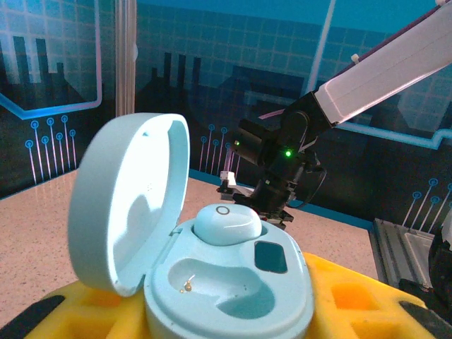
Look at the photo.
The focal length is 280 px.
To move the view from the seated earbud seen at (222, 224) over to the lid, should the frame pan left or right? Left.
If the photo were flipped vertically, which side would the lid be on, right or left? Left.
